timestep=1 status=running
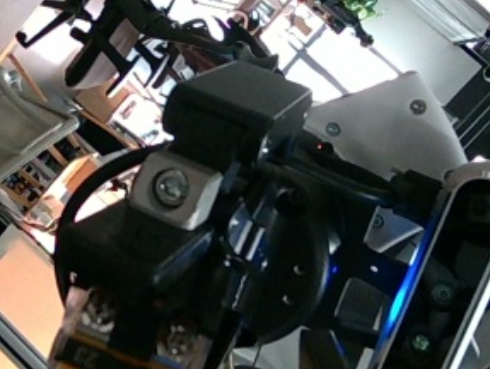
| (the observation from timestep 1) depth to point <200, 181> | 0.25 meters |
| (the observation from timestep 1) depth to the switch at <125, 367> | 0.25 meters |
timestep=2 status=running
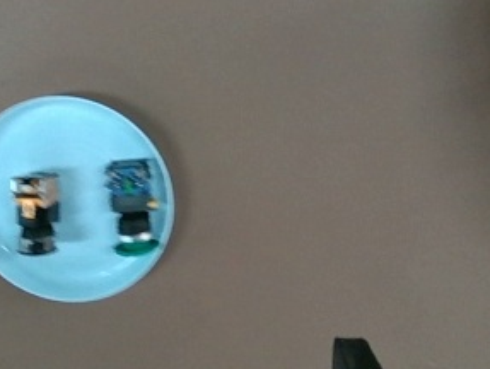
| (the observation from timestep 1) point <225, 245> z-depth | 0.26 meters |
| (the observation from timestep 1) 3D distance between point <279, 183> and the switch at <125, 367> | 0.10 meters |
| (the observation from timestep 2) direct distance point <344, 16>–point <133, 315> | 0.32 meters |
